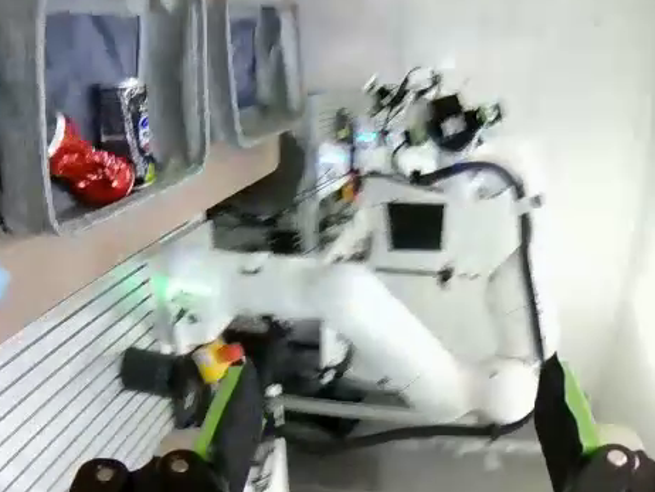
The point at x=576, y=125 is at a depth of 330 cm.
The straight-line distance between the point at x=114, y=98 and the point at x=596, y=3 is 358 cm.
Measured from the camera, the point at x=152, y=277 is 91 cm away.
From the viewpoint of this photo, the point at x=114, y=98 is 48 cm away.
From where the picture was taken, the point at x=594, y=482 is about 8 cm away.
